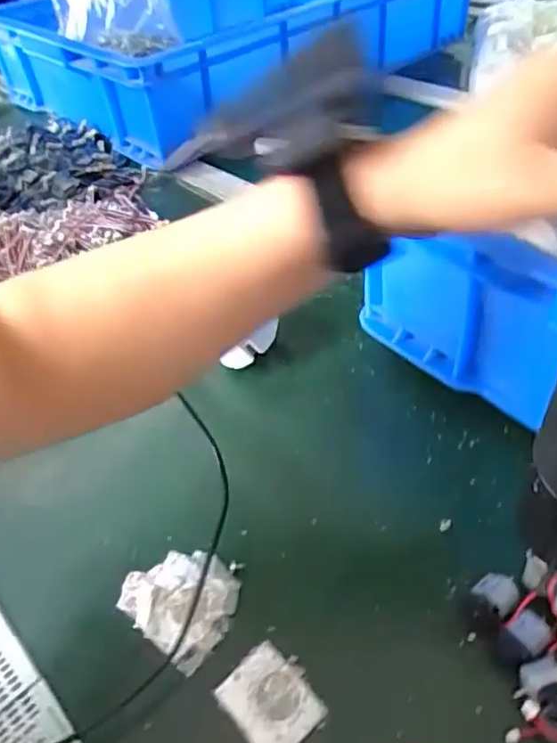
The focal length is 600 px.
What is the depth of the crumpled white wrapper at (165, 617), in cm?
34.0
